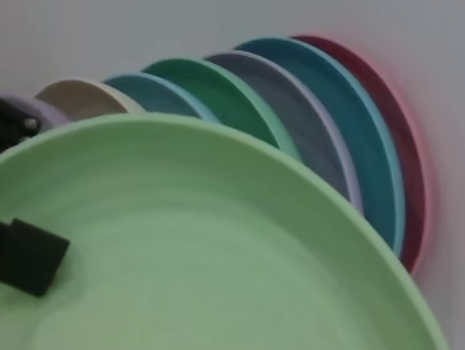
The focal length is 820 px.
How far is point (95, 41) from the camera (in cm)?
67.0
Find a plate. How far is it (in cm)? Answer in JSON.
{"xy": [326, 78], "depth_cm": 47.2}
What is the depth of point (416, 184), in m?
0.477
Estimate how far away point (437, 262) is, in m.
0.500
